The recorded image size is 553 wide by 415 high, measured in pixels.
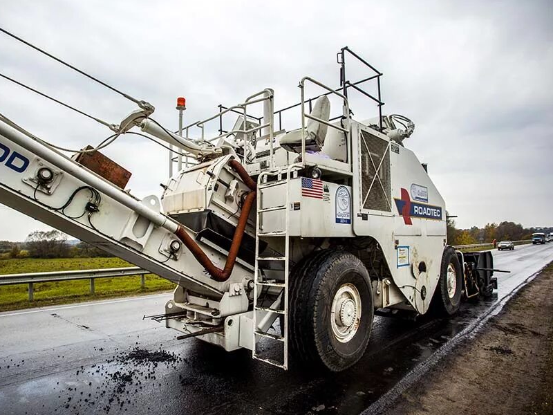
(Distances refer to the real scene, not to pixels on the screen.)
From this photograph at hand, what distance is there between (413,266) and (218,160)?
12.2 feet

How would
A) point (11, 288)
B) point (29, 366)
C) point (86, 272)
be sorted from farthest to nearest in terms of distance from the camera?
point (11, 288) > point (86, 272) > point (29, 366)

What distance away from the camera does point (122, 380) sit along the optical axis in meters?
3.90

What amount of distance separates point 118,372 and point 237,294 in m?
1.73

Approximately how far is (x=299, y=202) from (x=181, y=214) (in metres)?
1.58

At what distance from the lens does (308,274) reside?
164 inches

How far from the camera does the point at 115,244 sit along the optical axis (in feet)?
11.3

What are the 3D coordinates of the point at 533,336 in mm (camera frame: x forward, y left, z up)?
(6035, -4183, -2113)

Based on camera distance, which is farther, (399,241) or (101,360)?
(399,241)

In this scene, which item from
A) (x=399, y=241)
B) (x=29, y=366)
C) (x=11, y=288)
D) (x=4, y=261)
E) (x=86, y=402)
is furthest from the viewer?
(x=4, y=261)

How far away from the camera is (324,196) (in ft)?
14.3

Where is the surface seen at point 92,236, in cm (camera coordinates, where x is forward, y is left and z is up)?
(341, 186, -29)

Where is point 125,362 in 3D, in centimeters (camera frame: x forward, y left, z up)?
(448, 200, -205)

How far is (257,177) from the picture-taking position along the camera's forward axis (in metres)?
4.71

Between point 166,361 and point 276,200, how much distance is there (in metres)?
2.60

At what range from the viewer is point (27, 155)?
9.69 ft

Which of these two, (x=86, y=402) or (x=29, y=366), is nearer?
(x=86, y=402)

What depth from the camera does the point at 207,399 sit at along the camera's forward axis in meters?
3.51

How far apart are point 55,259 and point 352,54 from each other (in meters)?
24.7

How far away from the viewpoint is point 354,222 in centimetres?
476

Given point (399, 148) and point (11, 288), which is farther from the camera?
point (11, 288)

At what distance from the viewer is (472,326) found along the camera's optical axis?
21.8 feet

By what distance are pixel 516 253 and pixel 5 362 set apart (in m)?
37.8
